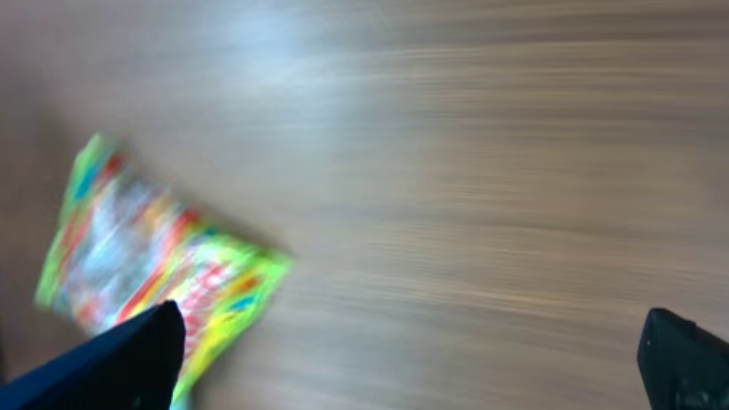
Check the distance from my fingertips to the candy bag at pixel <141, 254>. Measure in meters. Digits only.
0.300
